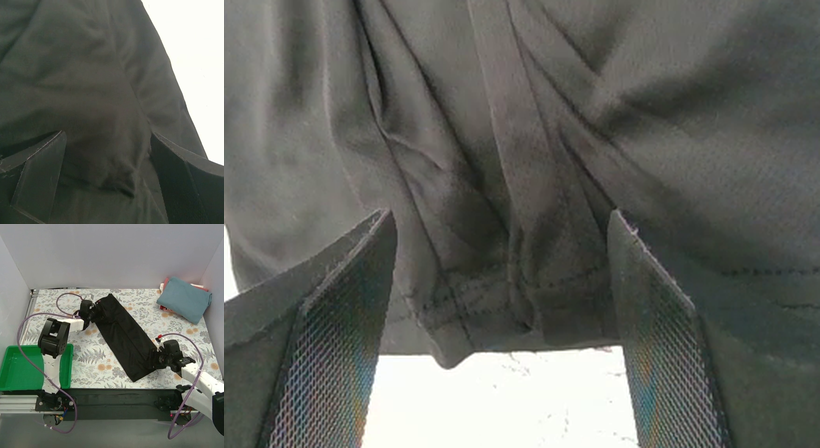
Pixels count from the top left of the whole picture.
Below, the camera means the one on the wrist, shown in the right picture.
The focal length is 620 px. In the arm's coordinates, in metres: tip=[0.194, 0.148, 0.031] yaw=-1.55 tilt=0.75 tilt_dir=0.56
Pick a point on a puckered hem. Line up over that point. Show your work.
Puckered hem: at (476, 294)
Spot straight below the gripper: (523, 205)
Gap right in the picture ~ -0.016 m
Gap up in the picture ~ -0.030 m
Picture right, in the arm's axes = (cos(yaw), sin(yaw)) = (cos(-1.55), sin(-1.55)) = (0.021, -1.000)
Picture up, in the arm's axes = (-sin(yaw), cos(yaw)) = (1.000, 0.021)
Move = gap right * picture right + gap up * picture up = -0.016 * (0.021, -1.000) + (-0.030) * (1.000, 0.021) = (-0.030, 0.015) m
Goal = tip + move = (0.194, 0.148) + (-0.030, 0.015) = (0.164, 0.163) m
Distance to move = sqrt((-0.030)**2 + 0.015**2) = 0.034 m
Lined up already (within 0.02 m)? 0.034 >= 0.02, so no
